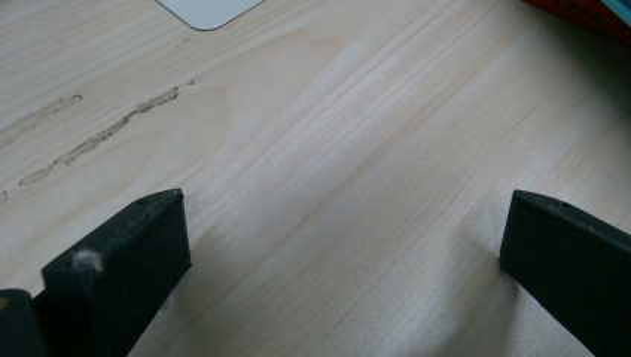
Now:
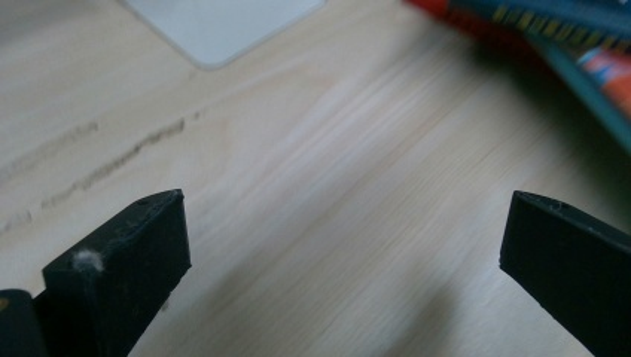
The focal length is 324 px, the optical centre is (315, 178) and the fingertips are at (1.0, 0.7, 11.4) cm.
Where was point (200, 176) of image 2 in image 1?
[196, 146]
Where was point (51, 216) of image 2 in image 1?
[29, 196]
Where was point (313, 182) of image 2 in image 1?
[324, 151]
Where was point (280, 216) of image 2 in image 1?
[288, 190]
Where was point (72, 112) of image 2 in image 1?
[54, 82]
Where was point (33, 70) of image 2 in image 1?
[12, 40]
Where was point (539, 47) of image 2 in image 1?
out of view
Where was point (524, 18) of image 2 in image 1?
out of view
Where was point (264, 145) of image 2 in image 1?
[267, 111]
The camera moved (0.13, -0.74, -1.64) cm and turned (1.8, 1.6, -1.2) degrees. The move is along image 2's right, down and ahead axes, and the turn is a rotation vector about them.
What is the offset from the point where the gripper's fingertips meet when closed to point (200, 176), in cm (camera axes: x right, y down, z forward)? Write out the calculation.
Match in image 1: (196, 146)
Lens distortion: small
Without the rotation = (196, 146) rotated by (-1.8, -1.6, 1.2) degrees = (187, 153)
Parallax in y = 153 − 176 = -23 px
Pixels from centre = 153 − 178 = -25 px
Depth = (focal length × move down − pixels from centre × move ahead) / parallax = (324 × (-0.74) − (-25) × (-1.64)) / (-23) = (-239.76 − 41) / (-23) = -280.76 / (-23) = 12.2 cm
Right of the camera = (x − centre x) × depth / focal length = (200 − 315) × 12.2 / 324 = -4.3 cm
Down from the camera = (y − centre y) × depth / focal length = (176 − 178) × 12.2 / 324 = -0.1 cm
Offset = (right, down, depth) − fingertips = (-4.3, -0.1, 12.2) − (1.0, 0.7, 11.4) = (-5.3, -0.8, 0.8) cm
Between the fingers? no
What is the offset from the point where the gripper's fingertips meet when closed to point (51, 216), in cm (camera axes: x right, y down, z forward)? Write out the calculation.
Match in image 1: (29, 196)
Lens distortion: small
Without the rotation = (29, 196) rotated by (-1.8, -1.6, 1.2) degrees = (11, 201)
Parallax in x = 11 − 51 = -40 px
Pixels from centre = 11 − 315 = -304 px
Depth = (focal length × move right − pixels from centre × move ahead) / parallax = (324 × 0.13 − (-304) × (-1.64)) / (-40) = (42.12 − 498.56) / (-40) = -456.44 / (-40) = 11.4 cm
Right of the camera = (x − centre x) × depth / focal length = (51 − 315) × 11.4 / 324 = -9.3 cm
Down from the camera = (y − centre y) × depth / focal length = (216 − 178) × 11.4 / 324 = 1.3 cm
Offset = (right, down, depth) − fingertips = (-9.3, 1.3, 11.4) − (1.0, 0.7, 11.4) = (-10.3, 0.6, 0.0) cm
Between the fingers? no
